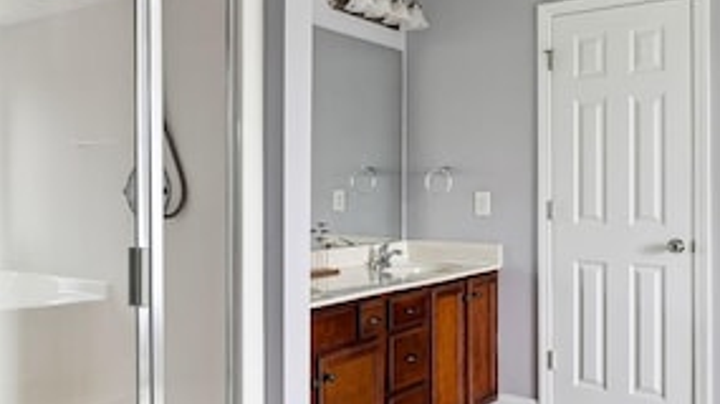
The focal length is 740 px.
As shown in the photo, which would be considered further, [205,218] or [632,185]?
[632,185]

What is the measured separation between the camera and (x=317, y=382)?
2.62 meters

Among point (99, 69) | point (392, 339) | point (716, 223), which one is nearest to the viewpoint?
point (99, 69)

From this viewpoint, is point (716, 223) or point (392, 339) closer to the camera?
point (392, 339)

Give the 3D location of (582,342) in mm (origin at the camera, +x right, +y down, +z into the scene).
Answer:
(1085, 704, 3976)

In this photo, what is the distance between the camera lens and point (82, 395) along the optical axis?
1935mm

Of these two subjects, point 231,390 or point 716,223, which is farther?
point 716,223

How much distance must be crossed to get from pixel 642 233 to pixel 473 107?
1.08 meters

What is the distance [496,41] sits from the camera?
4.17 m

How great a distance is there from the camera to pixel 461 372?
12.2 feet

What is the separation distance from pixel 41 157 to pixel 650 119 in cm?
298

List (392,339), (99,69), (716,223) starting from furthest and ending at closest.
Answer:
(716,223) > (392,339) > (99,69)

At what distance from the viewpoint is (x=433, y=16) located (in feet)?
14.2

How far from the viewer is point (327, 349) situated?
268cm

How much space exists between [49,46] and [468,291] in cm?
252

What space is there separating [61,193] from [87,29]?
1.43ft

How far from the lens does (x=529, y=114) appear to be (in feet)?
13.5

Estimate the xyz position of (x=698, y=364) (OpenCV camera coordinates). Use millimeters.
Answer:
(1506, 740, 3690)

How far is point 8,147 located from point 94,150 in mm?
218

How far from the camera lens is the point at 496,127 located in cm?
418

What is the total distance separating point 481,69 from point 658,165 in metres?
1.02

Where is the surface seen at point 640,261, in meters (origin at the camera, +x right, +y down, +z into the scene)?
(1.31, 0.28, 3.82)

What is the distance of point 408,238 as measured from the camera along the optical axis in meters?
4.39
